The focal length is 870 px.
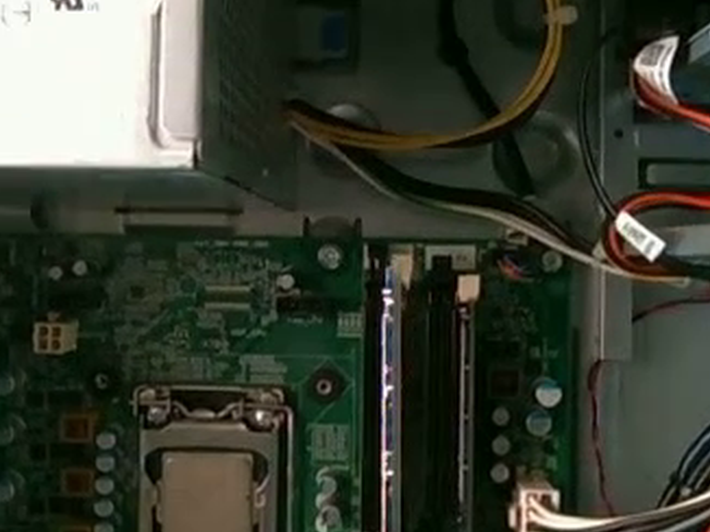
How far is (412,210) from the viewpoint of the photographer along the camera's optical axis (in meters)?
0.29

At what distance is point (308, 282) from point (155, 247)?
53 mm

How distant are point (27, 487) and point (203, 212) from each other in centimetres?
11.0

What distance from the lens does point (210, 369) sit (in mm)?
289

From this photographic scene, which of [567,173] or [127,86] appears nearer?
[127,86]

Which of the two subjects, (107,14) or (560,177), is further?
(560,177)

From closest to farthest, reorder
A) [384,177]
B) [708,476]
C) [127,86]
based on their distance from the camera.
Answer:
[127,86] → [708,476] → [384,177]

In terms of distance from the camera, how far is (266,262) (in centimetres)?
29.0

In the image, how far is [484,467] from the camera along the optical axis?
0.915ft

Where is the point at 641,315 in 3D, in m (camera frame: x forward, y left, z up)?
(0.296, -0.097, -0.017)

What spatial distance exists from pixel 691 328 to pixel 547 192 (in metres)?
0.07

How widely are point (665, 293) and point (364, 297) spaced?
0.10 metres

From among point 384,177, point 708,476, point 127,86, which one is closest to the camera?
point 127,86

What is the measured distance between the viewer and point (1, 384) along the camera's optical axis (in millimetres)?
284

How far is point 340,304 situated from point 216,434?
0.194ft

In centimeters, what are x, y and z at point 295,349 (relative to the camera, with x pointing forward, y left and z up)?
(28.9, 2.0, -2.8)

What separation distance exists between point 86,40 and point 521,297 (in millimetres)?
179

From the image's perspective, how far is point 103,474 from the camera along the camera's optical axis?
11.41 inches

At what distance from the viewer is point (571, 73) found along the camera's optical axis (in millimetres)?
294

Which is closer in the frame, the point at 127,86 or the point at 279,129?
the point at 127,86

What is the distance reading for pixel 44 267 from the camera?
29.1 centimetres

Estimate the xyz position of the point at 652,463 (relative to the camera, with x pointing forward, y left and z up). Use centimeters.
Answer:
(29.9, -10.2, -6.7)

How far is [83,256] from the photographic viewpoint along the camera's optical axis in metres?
0.29
